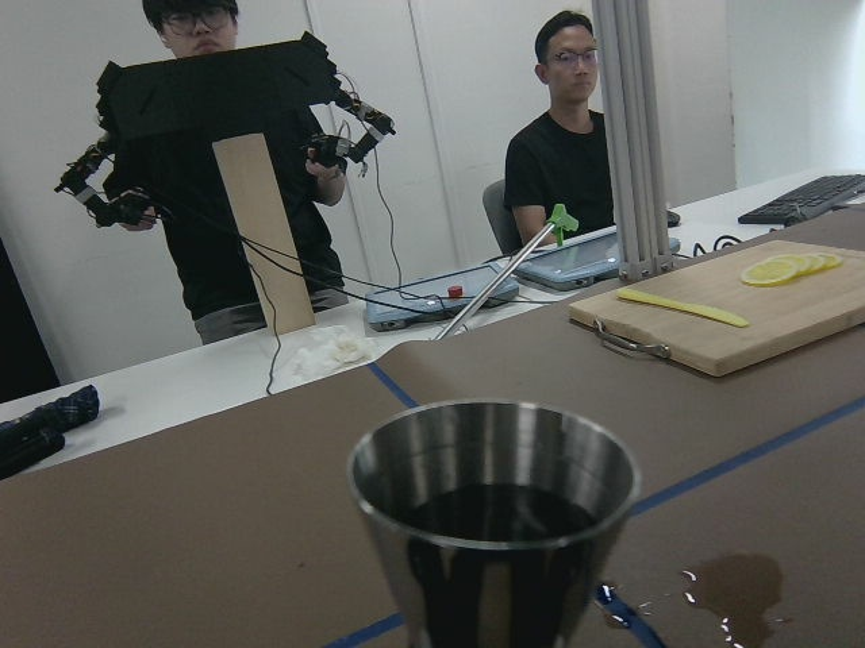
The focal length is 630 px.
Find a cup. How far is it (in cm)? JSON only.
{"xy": [493, 502], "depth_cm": 13.0}
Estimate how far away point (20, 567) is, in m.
0.473
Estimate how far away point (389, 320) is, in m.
1.165
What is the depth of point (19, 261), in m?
2.155
